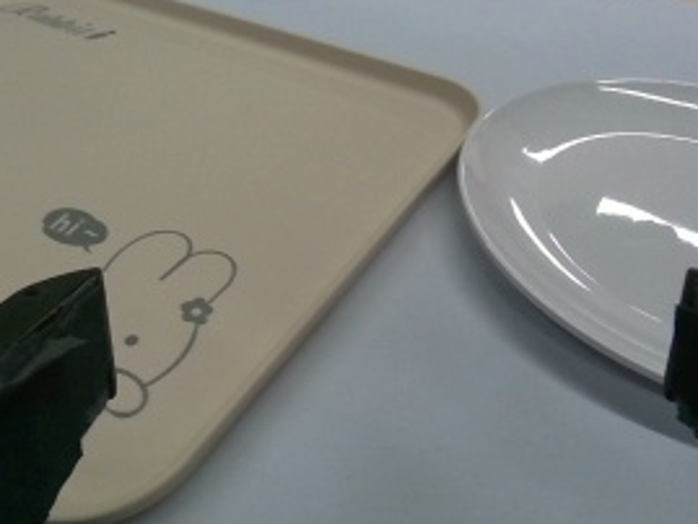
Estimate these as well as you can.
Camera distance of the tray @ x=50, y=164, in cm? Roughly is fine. ~26 centimetres
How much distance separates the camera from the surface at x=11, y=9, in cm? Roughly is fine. ~38 centimetres
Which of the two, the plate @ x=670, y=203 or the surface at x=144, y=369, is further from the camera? the plate @ x=670, y=203
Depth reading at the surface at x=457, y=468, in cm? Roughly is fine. ~17 centimetres
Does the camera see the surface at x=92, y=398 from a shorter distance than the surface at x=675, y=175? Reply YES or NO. YES
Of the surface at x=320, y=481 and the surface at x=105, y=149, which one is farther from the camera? the surface at x=105, y=149
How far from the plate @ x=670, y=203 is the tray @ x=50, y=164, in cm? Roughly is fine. ~28 centimetres
